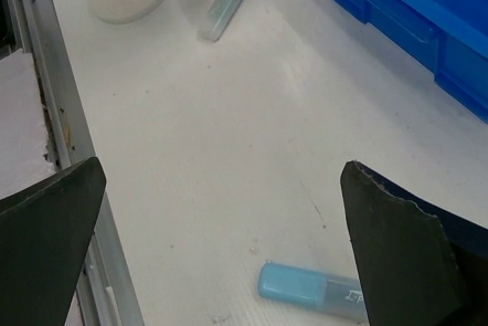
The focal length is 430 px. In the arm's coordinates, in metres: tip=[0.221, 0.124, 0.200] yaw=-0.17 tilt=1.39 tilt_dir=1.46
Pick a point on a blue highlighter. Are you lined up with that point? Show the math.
Blue highlighter: pixel (315, 286)
Where the gripper would land if lowered vertically: (302, 266)
Error right in the picture ≈ 0.010 m
Error up in the picture ≈ -0.015 m
Picture right, in the arm's axes = (cos(yaw), sin(yaw)) = (cos(-0.17), sin(-0.17)) = (0.986, -0.169)
Picture up, in the arm's axes = (-sin(yaw), cos(yaw)) = (0.169, 0.986)
Move = error right × picture right + error up × picture up = 0.010 × (0.986, -0.169) + (-0.015) × (0.169, 0.986) = (0.007, -0.016) m
Goal = tip + move = (0.221, 0.124) + (0.007, -0.016) = (0.228, 0.108) m
Length of the move = √(0.007² + (-0.016)²) = 0.017 m
Lined up (within 0.02 m)? 0.017 < 0.02, so yes
